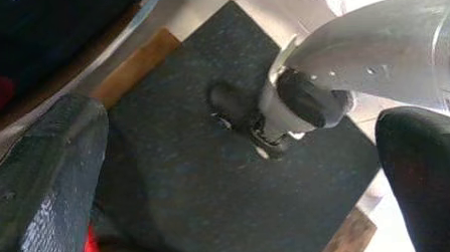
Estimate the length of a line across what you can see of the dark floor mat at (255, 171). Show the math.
Actual span ~ 47.3 cm
Endpoints: (136, 87), (337, 229)
Apparent span = sqrt((337 - 136)**2 + (229 - 87)**2) = 246 px
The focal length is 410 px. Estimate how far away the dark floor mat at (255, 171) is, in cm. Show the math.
Distance from the camera = focal length * actual span / apparent span = 410 * 47.3 / 246 = 78.8 cm
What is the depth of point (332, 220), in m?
0.79
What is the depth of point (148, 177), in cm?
72.5
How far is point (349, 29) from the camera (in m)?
0.34
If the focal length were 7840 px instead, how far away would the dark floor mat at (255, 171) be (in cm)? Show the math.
Distance from the camera = focal length * actual span / apparent span = 7840 * 47.3 / 246 = 1507.4 cm
